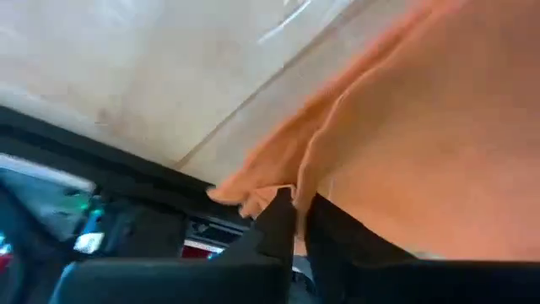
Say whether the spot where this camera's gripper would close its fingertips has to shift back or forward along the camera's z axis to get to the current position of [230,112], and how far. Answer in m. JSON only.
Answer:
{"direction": "forward", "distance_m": 0.025}

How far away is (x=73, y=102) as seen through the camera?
14.0cm

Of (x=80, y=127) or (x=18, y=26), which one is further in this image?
(x=80, y=127)

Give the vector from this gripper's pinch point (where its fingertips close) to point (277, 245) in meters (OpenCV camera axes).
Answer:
(-0.009, 0.002, -0.048)

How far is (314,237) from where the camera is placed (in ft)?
0.269

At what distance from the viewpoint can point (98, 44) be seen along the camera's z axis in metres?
0.108

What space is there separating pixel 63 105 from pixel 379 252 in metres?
0.165

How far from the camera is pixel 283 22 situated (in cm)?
9.2

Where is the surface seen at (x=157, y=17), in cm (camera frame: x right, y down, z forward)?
(-4.0, -4.8, 9.5)

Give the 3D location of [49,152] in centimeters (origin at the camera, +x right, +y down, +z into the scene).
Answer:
(-12.7, -0.1, 15.4)

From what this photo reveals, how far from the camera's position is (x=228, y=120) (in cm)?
14.0

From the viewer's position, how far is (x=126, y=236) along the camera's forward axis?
150 millimetres

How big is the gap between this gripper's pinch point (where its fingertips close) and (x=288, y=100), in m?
0.045

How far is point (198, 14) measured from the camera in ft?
0.302

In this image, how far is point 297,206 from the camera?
0.292ft

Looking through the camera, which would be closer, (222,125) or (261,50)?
(261,50)

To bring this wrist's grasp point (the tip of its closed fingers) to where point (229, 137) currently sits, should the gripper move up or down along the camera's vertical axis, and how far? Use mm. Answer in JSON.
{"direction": "up", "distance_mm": 29}

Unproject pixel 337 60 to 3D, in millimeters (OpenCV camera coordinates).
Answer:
(24, -35, 101)

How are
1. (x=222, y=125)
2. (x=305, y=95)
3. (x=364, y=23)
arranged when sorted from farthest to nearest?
(x=222, y=125), (x=305, y=95), (x=364, y=23)

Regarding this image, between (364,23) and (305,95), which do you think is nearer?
(364,23)

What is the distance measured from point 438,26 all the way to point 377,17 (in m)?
0.019

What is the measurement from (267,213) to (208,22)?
68mm

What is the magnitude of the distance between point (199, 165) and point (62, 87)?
0.084 meters

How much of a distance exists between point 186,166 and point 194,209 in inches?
1.38

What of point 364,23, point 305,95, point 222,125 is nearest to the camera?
point 364,23

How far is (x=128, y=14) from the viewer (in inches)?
3.76

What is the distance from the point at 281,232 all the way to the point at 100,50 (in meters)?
0.105
